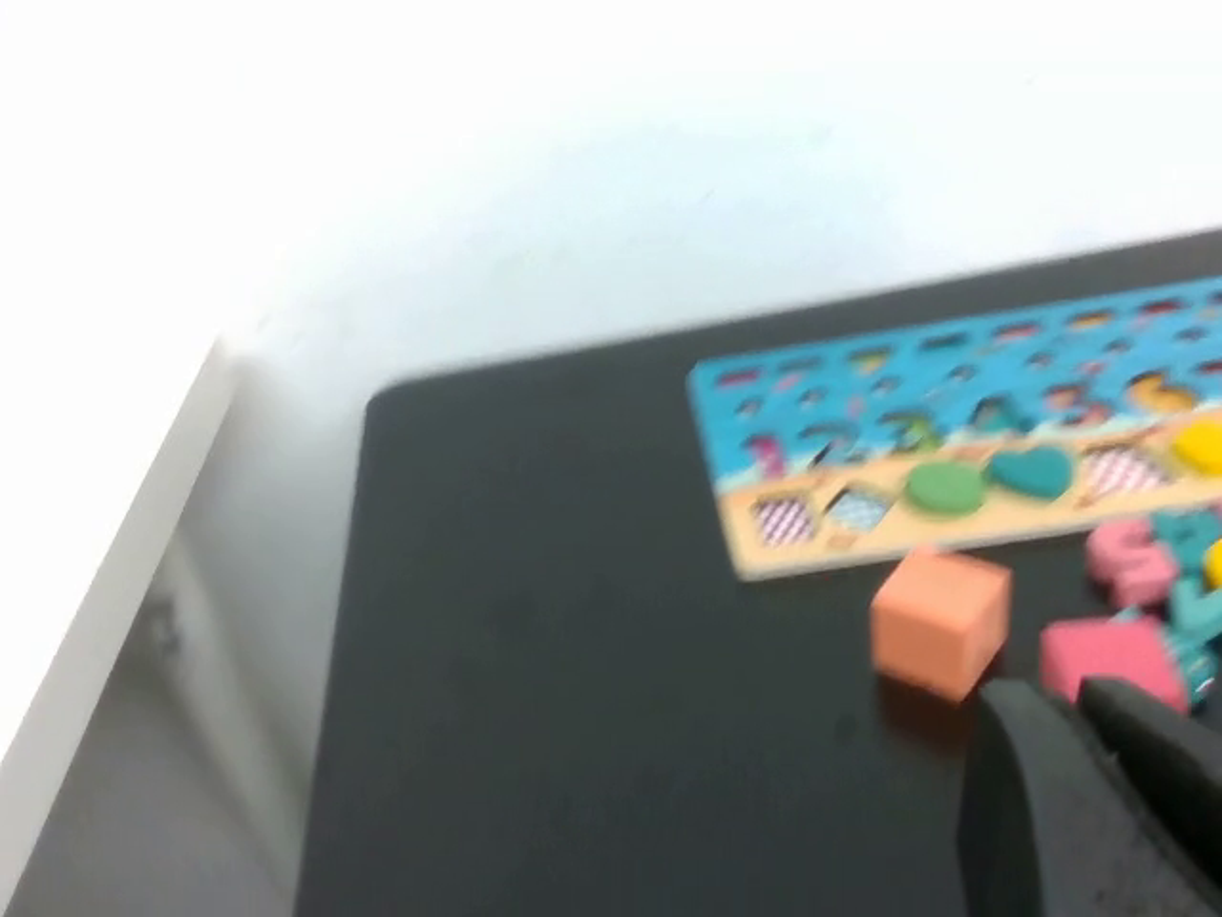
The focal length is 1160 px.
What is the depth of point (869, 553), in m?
0.491
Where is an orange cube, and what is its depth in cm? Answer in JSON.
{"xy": [940, 612], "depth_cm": 40.8}
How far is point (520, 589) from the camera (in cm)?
50.1
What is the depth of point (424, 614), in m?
0.495
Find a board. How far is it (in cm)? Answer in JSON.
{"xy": [816, 430], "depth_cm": 57.4}
